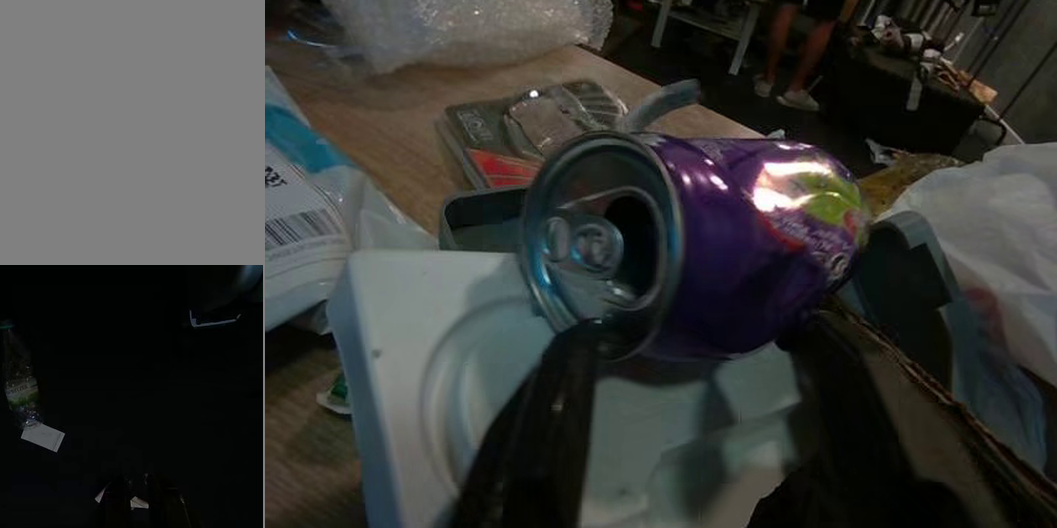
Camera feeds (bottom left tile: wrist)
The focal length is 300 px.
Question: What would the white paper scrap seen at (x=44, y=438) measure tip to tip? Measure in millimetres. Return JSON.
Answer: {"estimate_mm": 78}

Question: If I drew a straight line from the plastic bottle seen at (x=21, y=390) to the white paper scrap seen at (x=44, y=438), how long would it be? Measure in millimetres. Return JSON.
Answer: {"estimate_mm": 108}

